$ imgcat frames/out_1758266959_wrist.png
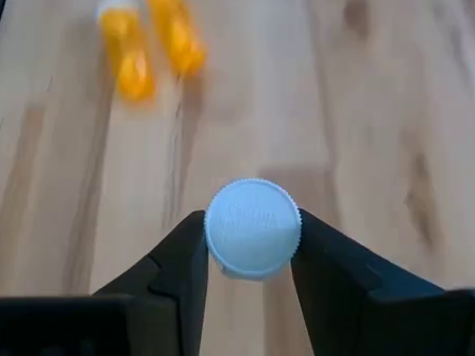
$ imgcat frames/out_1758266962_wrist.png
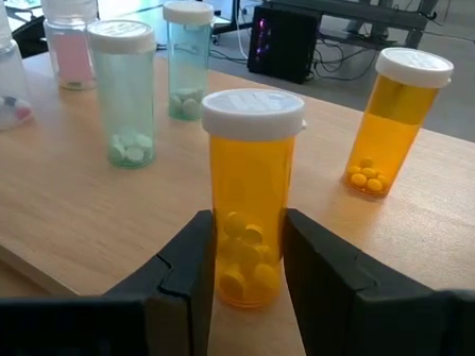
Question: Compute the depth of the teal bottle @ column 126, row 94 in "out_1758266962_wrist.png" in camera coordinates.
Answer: Approximately 0.144 metres

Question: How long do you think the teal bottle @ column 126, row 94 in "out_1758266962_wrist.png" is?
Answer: Approximately 0.065 metres

